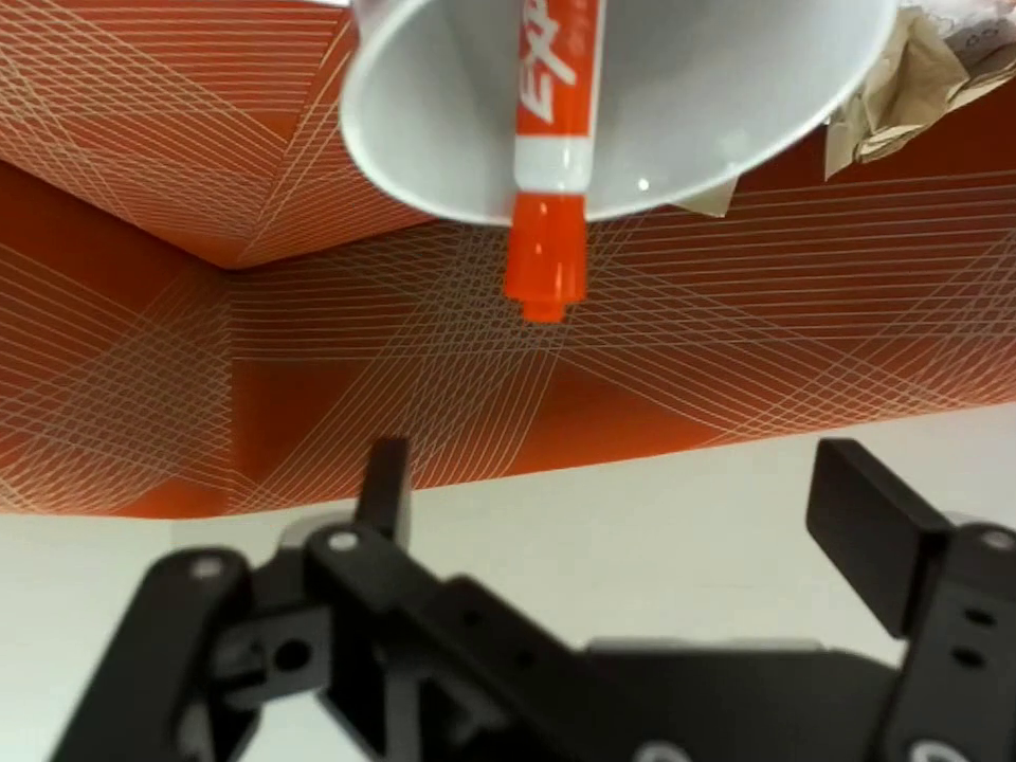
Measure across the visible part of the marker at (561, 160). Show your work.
True span ≈ 1.7 cm
Endpoints: (514, 157), (591, 162)
Span in the image = √((591 - 514)² + (162 - 157)²) = 77 px
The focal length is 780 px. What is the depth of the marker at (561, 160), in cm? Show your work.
Distance = focal length · true span / span in the image = 780 · 1.7 / 77 = 17.2 cm
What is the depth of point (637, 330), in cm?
95.2
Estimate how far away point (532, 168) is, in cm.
17.2
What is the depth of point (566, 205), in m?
0.172
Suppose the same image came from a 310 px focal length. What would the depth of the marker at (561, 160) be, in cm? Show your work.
Distance = focal length · true span / span in the image = 310 · 1.7 / 77 = 6.8 cm
